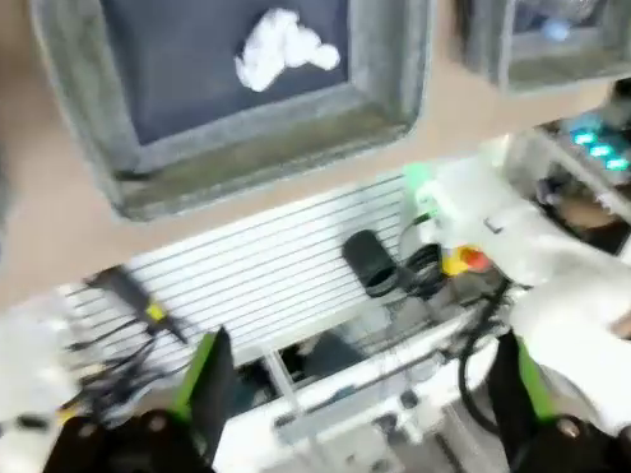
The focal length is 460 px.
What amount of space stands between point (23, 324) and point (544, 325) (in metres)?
0.758

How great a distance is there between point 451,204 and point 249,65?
506mm

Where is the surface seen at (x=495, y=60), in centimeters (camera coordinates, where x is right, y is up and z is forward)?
(17.2, 17.0, 40.1)

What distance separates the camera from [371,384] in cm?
106.8

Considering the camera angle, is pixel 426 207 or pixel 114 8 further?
pixel 426 207

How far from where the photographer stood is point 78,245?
430 mm

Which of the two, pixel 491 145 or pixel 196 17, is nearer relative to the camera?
pixel 196 17

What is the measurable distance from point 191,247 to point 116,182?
356mm

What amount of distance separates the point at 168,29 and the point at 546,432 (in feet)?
1.171

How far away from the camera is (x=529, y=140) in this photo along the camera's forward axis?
7.037ft

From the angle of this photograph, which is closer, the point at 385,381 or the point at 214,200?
the point at 214,200

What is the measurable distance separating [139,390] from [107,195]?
0.645 meters

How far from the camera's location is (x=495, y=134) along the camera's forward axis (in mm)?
586

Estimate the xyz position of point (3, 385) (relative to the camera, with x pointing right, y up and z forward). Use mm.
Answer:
(-441, -209, 522)

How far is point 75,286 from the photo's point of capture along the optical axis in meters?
0.623

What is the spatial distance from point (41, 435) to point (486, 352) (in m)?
1.214

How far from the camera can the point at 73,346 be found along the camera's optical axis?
0.664 m

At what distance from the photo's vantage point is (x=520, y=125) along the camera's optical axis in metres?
0.595

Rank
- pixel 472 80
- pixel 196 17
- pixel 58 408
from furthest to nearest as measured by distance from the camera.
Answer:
1. pixel 58 408
2. pixel 472 80
3. pixel 196 17

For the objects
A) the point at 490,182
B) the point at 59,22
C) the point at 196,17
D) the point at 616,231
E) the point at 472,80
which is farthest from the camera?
the point at 616,231

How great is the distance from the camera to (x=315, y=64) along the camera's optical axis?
0.384 m

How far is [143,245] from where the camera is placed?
46.8 cm

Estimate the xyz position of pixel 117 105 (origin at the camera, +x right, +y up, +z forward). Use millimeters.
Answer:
(-164, 107, 349)
